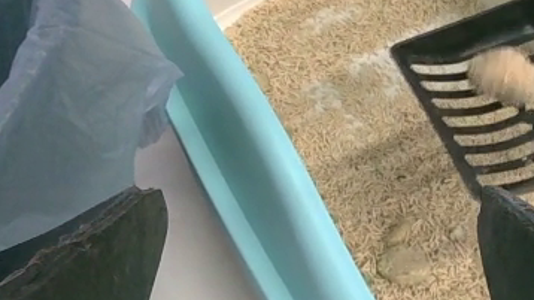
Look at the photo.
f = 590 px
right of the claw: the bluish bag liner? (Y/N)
N.
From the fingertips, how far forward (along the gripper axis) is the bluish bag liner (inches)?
1.4 inches.
